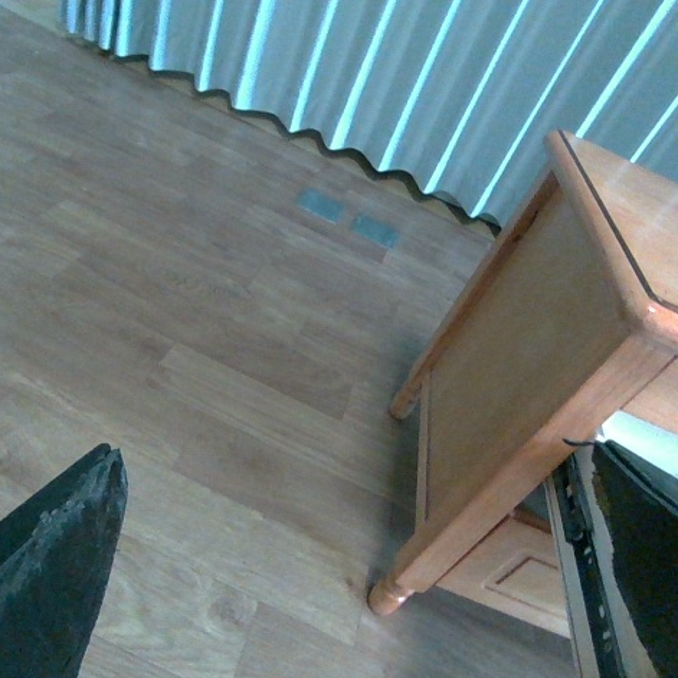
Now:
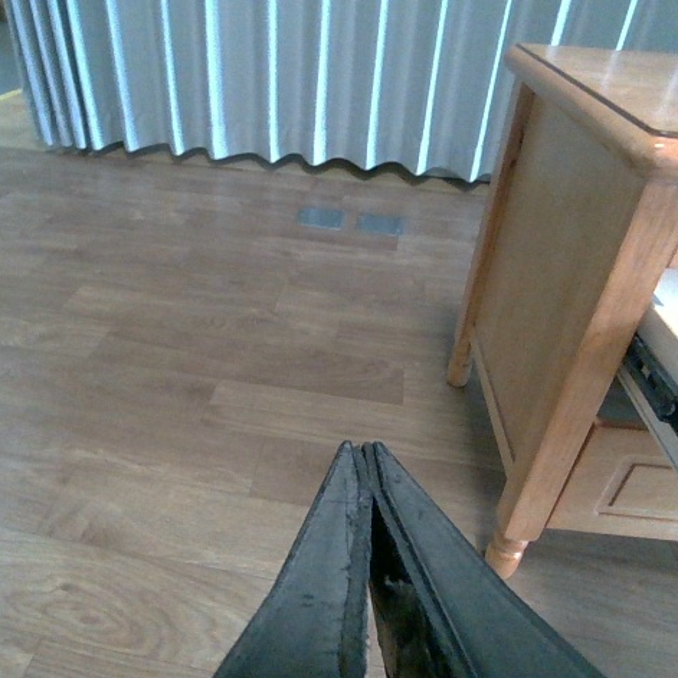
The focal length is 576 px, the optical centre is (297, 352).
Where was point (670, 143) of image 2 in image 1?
[661, 311]
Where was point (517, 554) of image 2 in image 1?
[401, 598]
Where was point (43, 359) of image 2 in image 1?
[5, 266]
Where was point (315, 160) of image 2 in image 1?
[333, 144]
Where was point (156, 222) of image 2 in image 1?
[158, 155]
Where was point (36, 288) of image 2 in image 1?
[17, 187]
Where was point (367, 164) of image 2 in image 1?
[381, 166]
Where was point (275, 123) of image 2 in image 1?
[306, 93]
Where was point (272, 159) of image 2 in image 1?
[292, 128]
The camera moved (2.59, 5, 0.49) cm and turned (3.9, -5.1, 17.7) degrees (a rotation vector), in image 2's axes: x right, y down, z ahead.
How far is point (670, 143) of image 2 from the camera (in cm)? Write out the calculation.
Match in image 1: (661, 311)
Lens distortion: small
Corrected for the turn = (661, 311) rotated by (-3.9, 5.1, -17.7) degrees = (707, 226)
Disparity in y = 226 − 143 = 83 px
Pixels from centre = 226 − 352 = -126 px
Depth = (focal length × move down − pixels from centre × move ahead) / disparity = (576 × 5 − (-126) × 0.49) / 83 = (2880 − (-61.74)) / 83 = 2941.74 / 83 = 35.4 cm
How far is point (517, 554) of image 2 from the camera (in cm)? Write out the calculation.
Match in image 1: (401, 598)
Lens distortion: small
Corrected for the turn = (401, 598) rotated by (-3.9, 5.1, -17.7) degrees = (539, 598)
Disparity in y = 598 − 554 = 44 px
Pixels from centre = 598 − 352 = 246 px
Depth = (focal length × move down − pixels from centre × move ahead) / disparity = (576 × 5 − 246 × 0.49) / 44 = (2880 − 120.54) / 44 = 2759.46 / 44 = 62.7 cm
